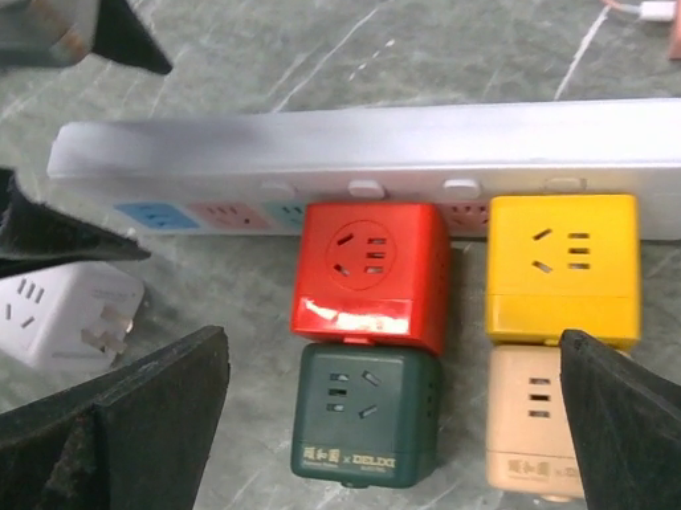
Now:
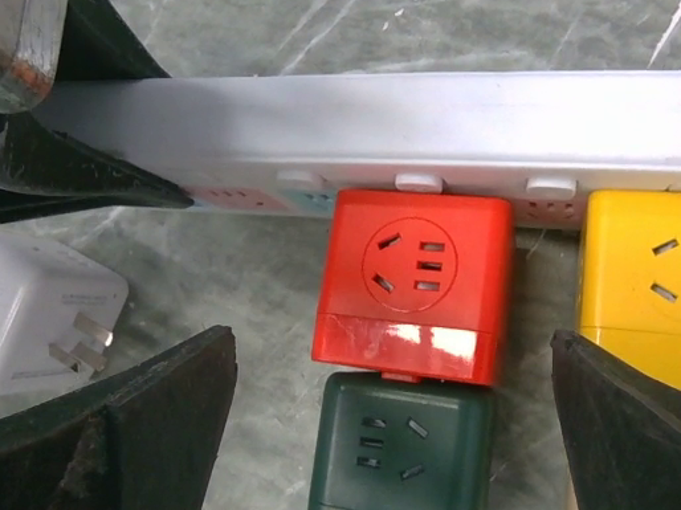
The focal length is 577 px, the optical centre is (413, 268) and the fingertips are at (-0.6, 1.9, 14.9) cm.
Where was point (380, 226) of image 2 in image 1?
[339, 228]
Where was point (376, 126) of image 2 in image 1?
[334, 144]
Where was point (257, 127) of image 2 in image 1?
[243, 147]
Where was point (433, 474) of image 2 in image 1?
[384, 412]
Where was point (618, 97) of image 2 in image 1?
[506, 122]
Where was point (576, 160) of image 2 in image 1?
[473, 163]
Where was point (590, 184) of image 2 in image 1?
[489, 186]
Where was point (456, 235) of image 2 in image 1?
[394, 230]
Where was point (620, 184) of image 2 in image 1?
[510, 186]
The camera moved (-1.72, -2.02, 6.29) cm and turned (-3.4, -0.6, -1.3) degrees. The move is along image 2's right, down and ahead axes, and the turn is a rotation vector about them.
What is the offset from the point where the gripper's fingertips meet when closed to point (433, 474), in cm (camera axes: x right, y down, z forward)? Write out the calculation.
In image 1: (384, 412)
Lens distortion: small
Corrected for the turn = (384, 412) rotated by (3.4, 0.6, 1.3) degrees = (388, 375)
Shift in y = 375 - 474 = -99 px
Pixels from centre = 375 - 268 = 107 px
Depth = (focal length * move down - pixels from centre * move ahead) / shift = (577 * (-2.02) - 107 * 6.29) / (-99) = (-1165.54 - 673.03) / (-99) = -1838.57 / (-99) = 18.6 cm
Right of the camera = (x - centre x) * depth / focal length = (433 - 413) * 18.6 / 577 = 0.6 cm
Down from the camera = (y - centre y) * depth / focal length = (474 - 268) * 18.6 / 577 = 6.6 cm
From the fingertips = (right, down, depth) - fingertips = (0.6, 6.6, 18.6) - (-0.6, 1.9, 14.9) = (1.2, 4.7, 3.7) cm
If I closed now, would that point be between the fingertips? no
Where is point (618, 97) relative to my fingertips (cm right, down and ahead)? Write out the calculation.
In image 1: (506, 122)
Lens distortion: small
Corrected for the turn = (506, 122) rotated by (3.4, 0.6, 1.3) degrees = (518, 87)
Shift in x = 518 - 618 = -100 px
Pixels from centre = 518 - 413 = 105 px
Depth = (focal length * move right - pixels from centre * move ahead) / shift = (577 * (-1.72) - 105 * 6.29) / (-100) = (-992.44 - 660.45) / (-100) = -1652.89 / (-100) = 16.5 cm
Right of the camera = (x - centre x) * depth / focal length = (618 - 413) * 16.5 / 577 = 5.9 cm
Down from the camera = (y - centre y) * depth / focal length = (97 - 268) * 16.5 / 577 = -4.9 cm
From the fingertips = (right, down, depth) - fingertips = (5.9, -4.9, 16.5) - (-0.6, 1.9, 14.9) = (6.5, -6.8, 1.6) cm
If I closed now, would that point be between the fingertips? no
